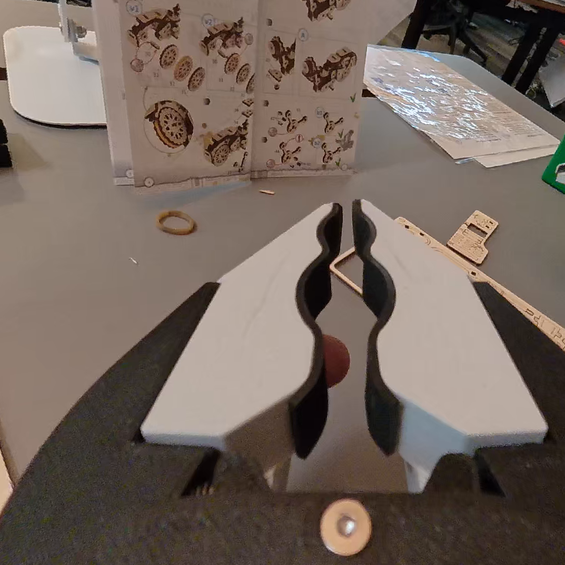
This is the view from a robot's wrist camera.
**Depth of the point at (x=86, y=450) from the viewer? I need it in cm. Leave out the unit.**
7.1

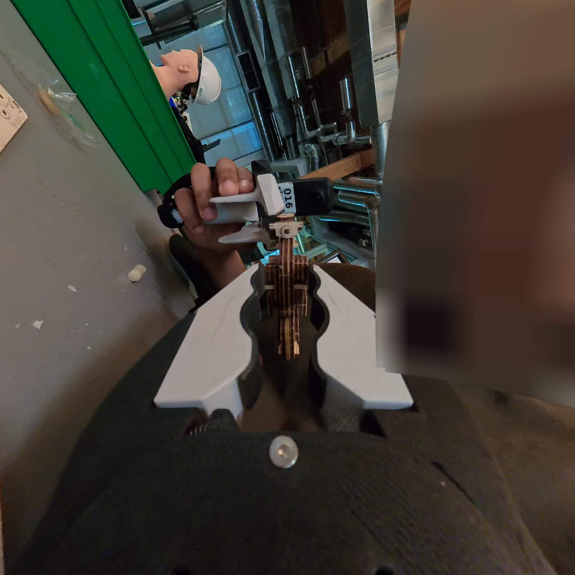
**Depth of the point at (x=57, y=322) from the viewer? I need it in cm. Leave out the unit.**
11.9

